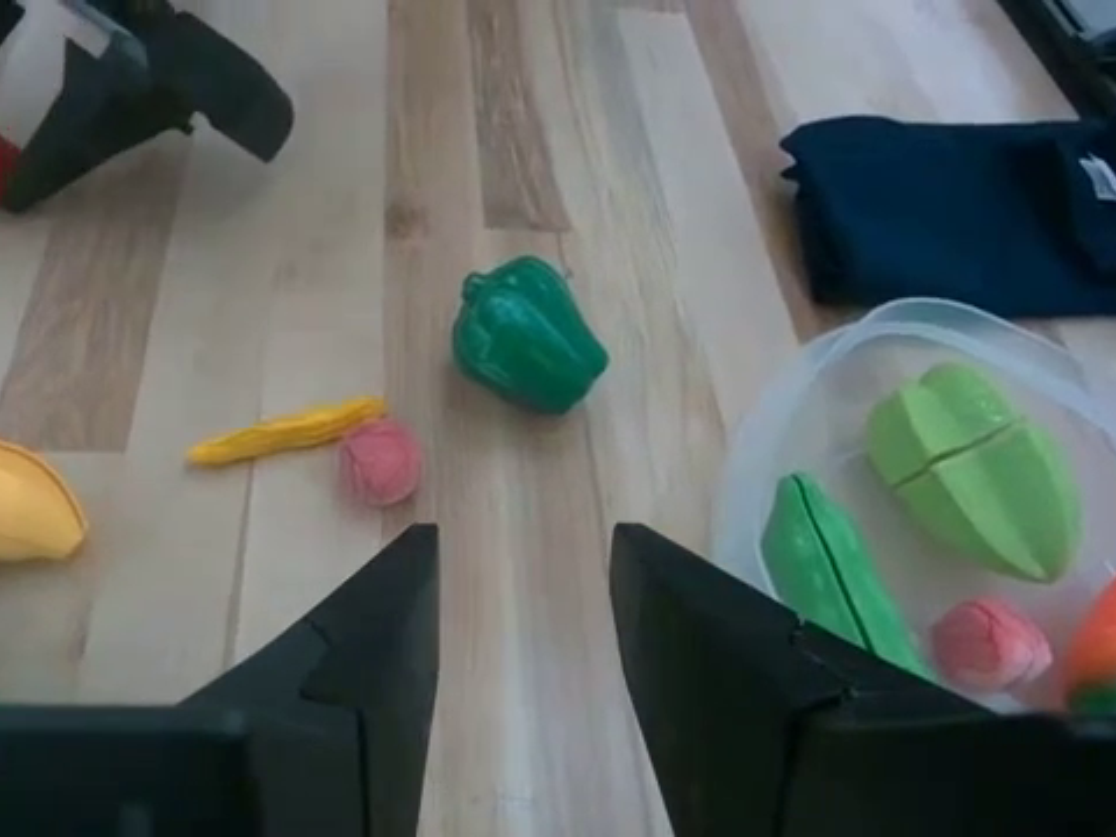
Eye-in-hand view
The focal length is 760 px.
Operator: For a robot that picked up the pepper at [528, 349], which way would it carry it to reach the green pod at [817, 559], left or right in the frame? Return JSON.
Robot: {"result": "right"}
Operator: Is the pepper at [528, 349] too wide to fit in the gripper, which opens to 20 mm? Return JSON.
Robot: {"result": true}
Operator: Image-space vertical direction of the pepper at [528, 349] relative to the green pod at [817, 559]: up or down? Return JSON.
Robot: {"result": "up"}
